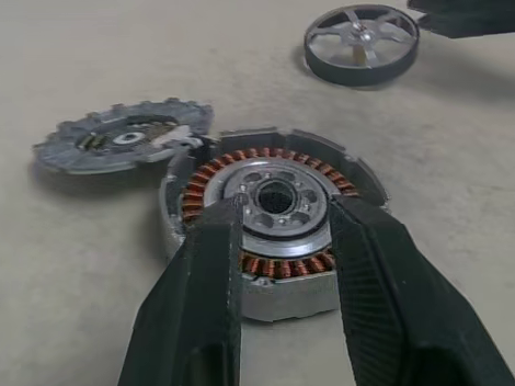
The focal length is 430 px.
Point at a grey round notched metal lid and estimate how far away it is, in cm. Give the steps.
Location: (112, 140)
Edge pixels: (36, 160), (212, 113)
Span in pixels = √((212 - 36)² + (160 - 113)²) = 182 px
Real span ≈ 8.7 cm
Distance = focal length × real span / span in pixels = 430 × 8.7 / 182 = 20.6 cm
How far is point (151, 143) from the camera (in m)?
0.20
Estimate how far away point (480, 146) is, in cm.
24.0
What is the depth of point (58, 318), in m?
0.15
